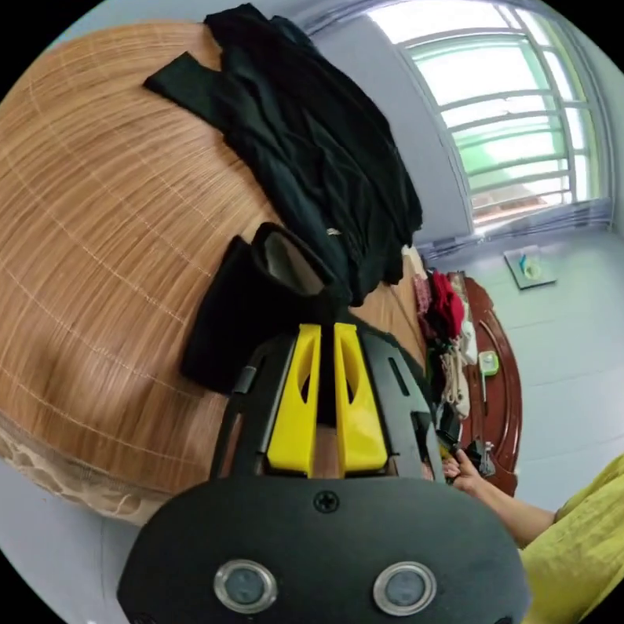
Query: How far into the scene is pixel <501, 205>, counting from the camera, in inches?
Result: Approximately 80.1 inches
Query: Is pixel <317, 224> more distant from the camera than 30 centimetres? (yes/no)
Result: Yes
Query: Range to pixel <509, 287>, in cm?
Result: Approximately 206.2 centimetres
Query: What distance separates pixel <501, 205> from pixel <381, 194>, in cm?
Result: Approximately 283.1 centimetres
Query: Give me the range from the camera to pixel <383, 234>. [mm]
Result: Approximately 686 millimetres
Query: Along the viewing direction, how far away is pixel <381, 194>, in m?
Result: Approximately 0.628 metres
